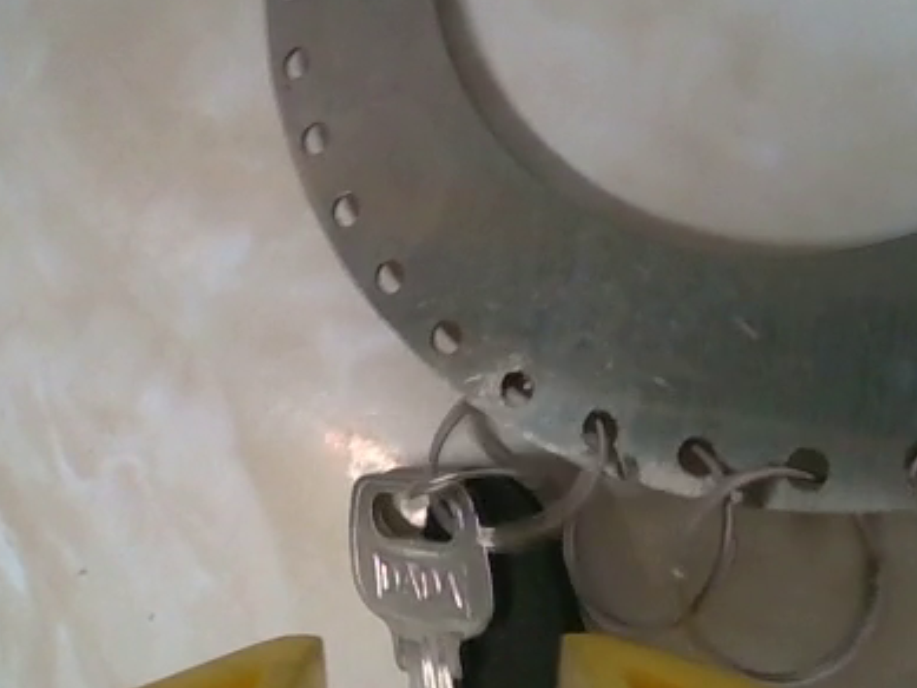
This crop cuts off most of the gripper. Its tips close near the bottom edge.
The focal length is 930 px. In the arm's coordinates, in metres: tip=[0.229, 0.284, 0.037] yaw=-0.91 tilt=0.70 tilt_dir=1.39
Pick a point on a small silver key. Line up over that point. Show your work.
Small silver key: pixel (427, 592)
Spot straight below the gripper: (524, 634)
Error right in the image ≈ -0.013 m
Error up in the image ≈ 0.003 m
Image right, in the arm's axes = (cos(yaw), sin(yaw)) = (cos(-0.91), sin(-0.91)) = (0.614, -0.790)
Image up, in the arm's axes = (-sin(yaw), cos(yaw)) = (0.790, 0.614)
Move = error right × image right + error up × image up = -0.013 × (0.614, -0.790) + 0.003 × (0.790, 0.614) = (-0.006, 0.012) m
New position = tip + move = (0.229, 0.284) + (-0.006, 0.012) = (0.223, 0.296) m
Distance to move = √((-0.006)² + 0.012²) = 0.013 m
Lined up before moving (within 0.02 m)? 0.013 < 0.02, so yes
